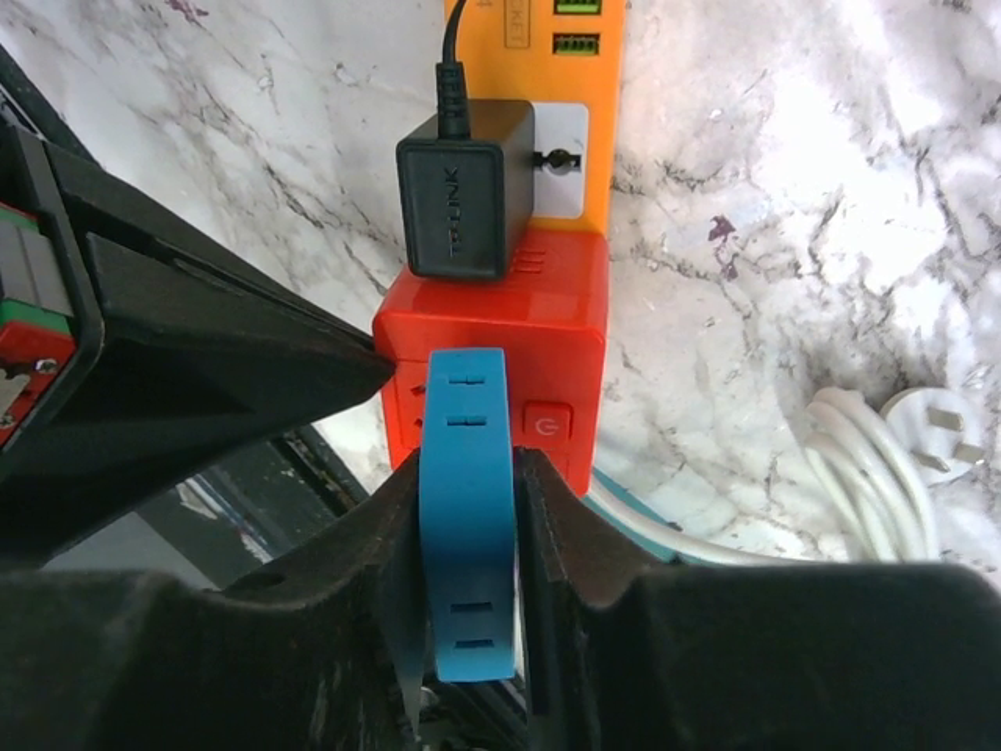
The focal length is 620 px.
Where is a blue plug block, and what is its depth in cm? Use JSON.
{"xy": [466, 470], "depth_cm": 11.0}
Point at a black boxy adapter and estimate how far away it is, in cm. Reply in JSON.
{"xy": [466, 188], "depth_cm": 14.3}
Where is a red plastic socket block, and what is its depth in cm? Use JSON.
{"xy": [543, 313], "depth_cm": 14.9}
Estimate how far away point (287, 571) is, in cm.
7.6
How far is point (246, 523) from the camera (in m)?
0.360
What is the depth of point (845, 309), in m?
0.224
